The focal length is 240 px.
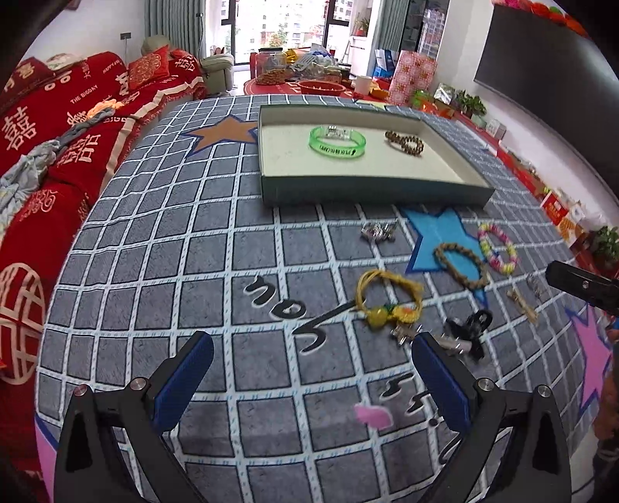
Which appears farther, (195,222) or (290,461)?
(195,222)

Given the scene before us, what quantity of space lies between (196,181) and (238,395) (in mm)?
219

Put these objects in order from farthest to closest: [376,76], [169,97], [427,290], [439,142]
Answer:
[376,76], [169,97], [439,142], [427,290]

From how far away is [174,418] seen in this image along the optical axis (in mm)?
61

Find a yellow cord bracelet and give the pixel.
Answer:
(388, 300)

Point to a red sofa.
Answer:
(58, 128)

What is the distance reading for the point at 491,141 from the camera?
136.4 centimetres

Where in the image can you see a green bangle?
(337,141)

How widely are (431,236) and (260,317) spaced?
17.3cm

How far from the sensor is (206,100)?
1.349 ft

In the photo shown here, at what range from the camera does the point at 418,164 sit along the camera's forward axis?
291 millimetres

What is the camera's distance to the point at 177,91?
114.8 centimetres

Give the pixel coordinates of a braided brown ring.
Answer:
[460,265]

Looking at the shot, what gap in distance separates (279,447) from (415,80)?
292.1 centimetres

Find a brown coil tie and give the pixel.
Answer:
[404,142]

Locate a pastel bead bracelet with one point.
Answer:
(496, 248)

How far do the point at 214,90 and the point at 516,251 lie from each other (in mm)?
2661

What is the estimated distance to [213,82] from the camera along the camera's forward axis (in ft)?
5.574

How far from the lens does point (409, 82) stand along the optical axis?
1843 mm

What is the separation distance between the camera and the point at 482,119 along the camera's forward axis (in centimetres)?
151.9

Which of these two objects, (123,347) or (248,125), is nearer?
(123,347)

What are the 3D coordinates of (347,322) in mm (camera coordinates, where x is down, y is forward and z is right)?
(38, 155, 24)

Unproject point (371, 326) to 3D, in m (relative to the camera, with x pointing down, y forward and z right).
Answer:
(0.042, 0.155, 0.040)
